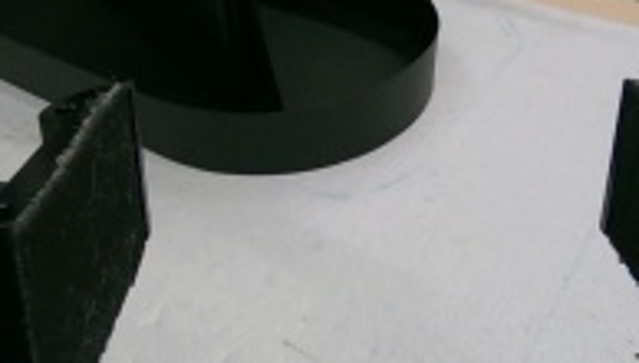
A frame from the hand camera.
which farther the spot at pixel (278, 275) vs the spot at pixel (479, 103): The spot at pixel (479, 103)
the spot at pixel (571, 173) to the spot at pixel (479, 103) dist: 0.059 metres
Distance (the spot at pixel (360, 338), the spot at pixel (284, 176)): 0.086 metres
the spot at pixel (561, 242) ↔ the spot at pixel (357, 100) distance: 0.091 metres
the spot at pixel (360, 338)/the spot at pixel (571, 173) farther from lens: The spot at pixel (571, 173)
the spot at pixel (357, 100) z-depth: 0.277 metres
